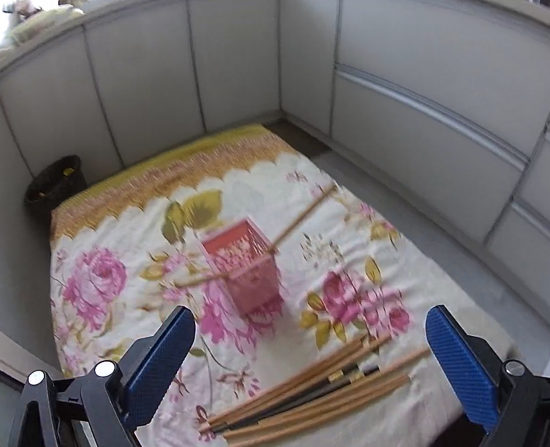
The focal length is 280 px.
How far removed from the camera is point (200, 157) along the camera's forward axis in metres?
0.66

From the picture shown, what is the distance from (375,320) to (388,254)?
12.0cm

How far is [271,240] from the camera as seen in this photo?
477mm

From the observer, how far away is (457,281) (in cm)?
71.9

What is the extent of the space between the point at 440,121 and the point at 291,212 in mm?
515

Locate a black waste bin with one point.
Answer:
[54, 185]

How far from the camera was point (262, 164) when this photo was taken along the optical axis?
0.63 m

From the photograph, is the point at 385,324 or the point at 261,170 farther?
the point at 261,170

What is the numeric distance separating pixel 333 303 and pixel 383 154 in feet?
2.31

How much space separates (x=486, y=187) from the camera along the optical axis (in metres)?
0.60

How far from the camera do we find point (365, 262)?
427 mm

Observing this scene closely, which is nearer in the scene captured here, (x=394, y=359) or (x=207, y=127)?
(x=394, y=359)

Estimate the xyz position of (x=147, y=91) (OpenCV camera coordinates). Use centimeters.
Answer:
(-51.8, -51.6, 95.9)

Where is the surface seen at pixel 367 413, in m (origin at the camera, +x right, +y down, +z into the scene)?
(0.103, 0.226, 0.271)

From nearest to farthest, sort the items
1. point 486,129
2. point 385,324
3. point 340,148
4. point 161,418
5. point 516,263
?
point 161,418 → point 385,324 → point 486,129 → point 516,263 → point 340,148

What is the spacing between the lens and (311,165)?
0.62m

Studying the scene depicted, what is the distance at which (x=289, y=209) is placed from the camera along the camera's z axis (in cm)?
52.4

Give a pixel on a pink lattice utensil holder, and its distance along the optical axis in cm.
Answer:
[245, 268], 31.9 cm

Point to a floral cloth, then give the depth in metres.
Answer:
[137, 261], 0.460 metres

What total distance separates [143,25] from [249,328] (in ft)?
3.48
